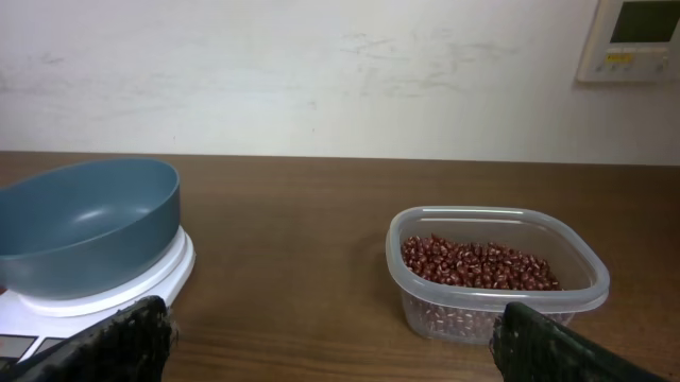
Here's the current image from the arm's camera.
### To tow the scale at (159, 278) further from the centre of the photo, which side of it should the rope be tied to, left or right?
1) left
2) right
1) left

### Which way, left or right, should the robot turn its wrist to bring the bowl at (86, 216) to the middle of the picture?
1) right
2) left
2) left

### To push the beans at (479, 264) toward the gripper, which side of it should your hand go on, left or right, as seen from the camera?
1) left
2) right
2) right

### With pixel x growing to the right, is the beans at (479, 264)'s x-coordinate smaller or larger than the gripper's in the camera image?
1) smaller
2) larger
2) larger

